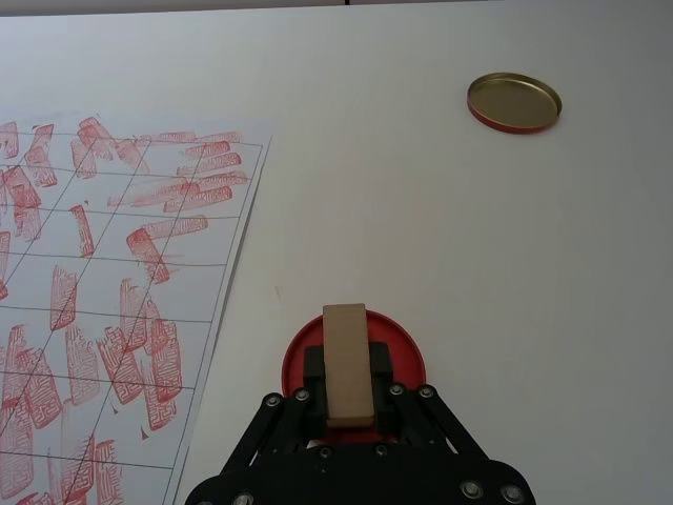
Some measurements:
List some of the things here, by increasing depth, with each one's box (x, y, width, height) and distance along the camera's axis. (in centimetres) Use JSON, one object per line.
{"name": "white paper sheet", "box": [0, 113, 270, 392], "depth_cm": 23.7}
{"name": "round metal lid", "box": [467, 73, 96, 61], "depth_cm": 29.5}

